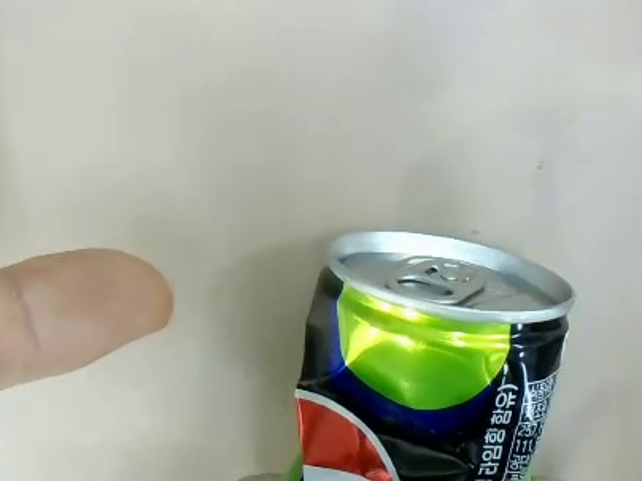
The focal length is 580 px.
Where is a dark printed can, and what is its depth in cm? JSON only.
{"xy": [436, 337], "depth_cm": 10.0}
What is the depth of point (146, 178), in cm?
14.3
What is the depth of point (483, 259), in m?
0.13
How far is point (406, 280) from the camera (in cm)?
11.3
